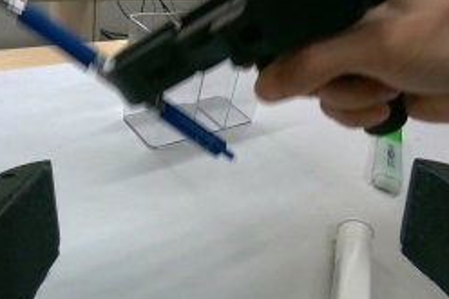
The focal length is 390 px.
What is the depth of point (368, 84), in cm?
18.0
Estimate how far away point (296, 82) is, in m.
0.166
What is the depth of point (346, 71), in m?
0.164
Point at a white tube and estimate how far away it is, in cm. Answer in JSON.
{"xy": [352, 270], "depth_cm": 24.9}
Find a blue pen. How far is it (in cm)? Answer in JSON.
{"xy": [29, 13], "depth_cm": 18.8}
